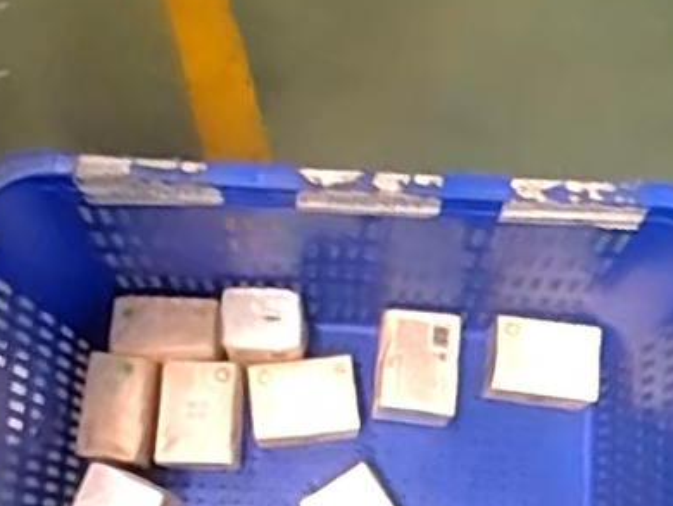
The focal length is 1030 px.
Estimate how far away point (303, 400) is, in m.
1.159
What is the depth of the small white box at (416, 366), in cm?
120.5
